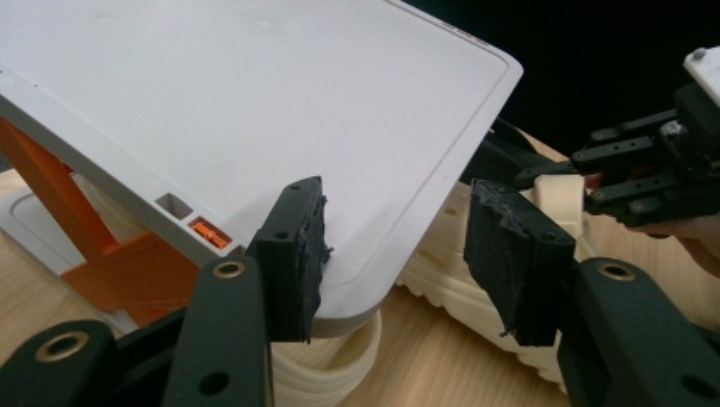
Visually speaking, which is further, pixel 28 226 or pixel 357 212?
pixel 28 226

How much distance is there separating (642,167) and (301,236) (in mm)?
285

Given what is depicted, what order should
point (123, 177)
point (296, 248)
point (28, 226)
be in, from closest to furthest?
1. point (296, 248)
2. point (123, 177)
3. point (28, 226)

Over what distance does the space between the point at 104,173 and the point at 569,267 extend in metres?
0.123

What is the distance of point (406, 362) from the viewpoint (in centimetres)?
27.1

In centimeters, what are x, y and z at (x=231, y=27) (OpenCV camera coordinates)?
(-6.5, -8.9, 18.5)

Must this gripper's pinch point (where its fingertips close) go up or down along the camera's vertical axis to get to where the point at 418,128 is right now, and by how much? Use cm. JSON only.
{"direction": "up", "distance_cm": 3.6}

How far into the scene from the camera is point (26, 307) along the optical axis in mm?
228

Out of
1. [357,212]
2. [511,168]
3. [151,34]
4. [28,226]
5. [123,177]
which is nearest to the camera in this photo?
[123,177]

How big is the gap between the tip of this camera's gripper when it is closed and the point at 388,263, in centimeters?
1.7

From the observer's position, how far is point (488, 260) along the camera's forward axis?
0.091m

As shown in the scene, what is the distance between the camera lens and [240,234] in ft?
0.313

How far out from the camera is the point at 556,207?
0.250m

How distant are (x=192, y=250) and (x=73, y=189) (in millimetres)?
85

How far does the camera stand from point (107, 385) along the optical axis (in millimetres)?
54

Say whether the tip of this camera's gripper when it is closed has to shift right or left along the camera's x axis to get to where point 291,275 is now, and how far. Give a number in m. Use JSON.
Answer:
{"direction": "left", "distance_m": 0.023}

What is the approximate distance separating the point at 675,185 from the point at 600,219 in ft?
0.817

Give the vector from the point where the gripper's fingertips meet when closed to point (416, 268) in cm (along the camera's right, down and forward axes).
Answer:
(3.4, 4.9, 17.6)

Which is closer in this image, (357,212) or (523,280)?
(523,280)

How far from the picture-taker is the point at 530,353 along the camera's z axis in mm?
276

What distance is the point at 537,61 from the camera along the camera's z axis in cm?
59.0

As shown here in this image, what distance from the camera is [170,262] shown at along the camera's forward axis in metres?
0.126

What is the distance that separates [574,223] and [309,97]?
0.200 meters

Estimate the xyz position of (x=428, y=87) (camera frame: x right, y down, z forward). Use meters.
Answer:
(0.036, -0.062, 0.195)

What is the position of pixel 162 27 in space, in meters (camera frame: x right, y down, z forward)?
(-0.092, -0.082, 0.169)

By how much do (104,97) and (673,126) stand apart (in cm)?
32.5

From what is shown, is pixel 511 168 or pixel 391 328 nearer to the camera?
pixel 391 328
